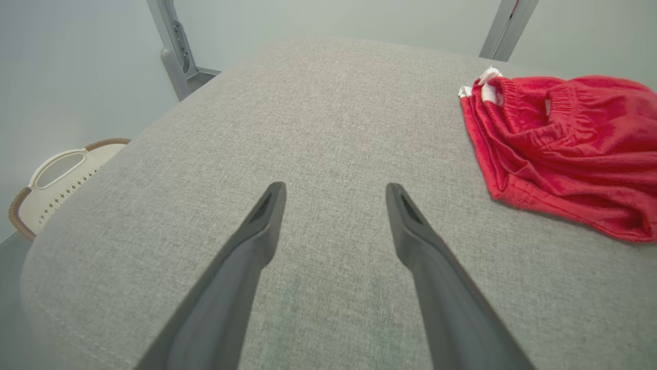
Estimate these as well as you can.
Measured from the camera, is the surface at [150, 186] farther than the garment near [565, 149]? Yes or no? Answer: Yes.
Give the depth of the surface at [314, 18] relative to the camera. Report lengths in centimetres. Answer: 71.1 centimeters.
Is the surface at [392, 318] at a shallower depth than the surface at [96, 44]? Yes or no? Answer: Yes.
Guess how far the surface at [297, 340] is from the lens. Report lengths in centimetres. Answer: 13.1 centimeters.
